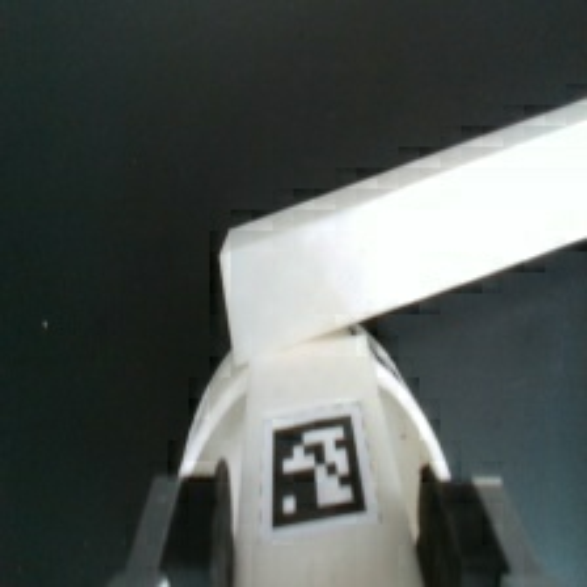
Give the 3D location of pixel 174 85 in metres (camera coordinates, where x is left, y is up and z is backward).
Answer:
(0.042, 0.039, -0.140)

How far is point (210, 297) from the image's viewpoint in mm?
150

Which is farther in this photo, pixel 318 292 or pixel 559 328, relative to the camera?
pixel 559 328

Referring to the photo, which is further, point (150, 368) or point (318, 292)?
point (150, 368)

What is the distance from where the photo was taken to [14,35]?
0.442 ft

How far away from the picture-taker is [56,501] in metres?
0.155

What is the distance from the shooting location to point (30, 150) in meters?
0.140

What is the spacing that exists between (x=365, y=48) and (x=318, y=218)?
4.6 cm

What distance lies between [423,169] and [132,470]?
4.75 inches

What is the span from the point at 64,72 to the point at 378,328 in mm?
120

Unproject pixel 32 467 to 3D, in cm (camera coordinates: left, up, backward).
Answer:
(9.8, -3.7, -15.3)

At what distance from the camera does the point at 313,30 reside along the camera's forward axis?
141 millimetres

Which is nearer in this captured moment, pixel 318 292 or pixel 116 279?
pixel 318 292

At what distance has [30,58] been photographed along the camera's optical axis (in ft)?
0.446

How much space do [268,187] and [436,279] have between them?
0.059 metres

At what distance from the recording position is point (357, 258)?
12.1cm

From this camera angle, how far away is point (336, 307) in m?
0.122

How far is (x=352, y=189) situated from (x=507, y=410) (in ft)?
0.273

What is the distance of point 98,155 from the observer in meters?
0.141

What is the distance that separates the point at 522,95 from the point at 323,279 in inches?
3.39

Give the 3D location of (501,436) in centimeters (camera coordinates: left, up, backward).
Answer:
(-8.1, -3.3, -16.5)
